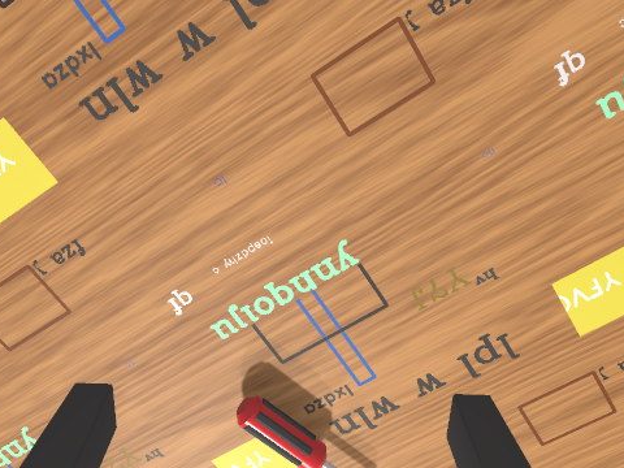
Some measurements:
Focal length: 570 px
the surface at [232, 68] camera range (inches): 7.9
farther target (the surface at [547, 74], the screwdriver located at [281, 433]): screwdriver located at [281, 433]
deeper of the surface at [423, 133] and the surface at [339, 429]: surface at [339, 429]
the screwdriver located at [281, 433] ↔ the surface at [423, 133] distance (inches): 5.4
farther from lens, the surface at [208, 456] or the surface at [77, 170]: surface at [208, 456]
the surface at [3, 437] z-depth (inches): 10.3
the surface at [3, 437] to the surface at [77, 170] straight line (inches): 5.5
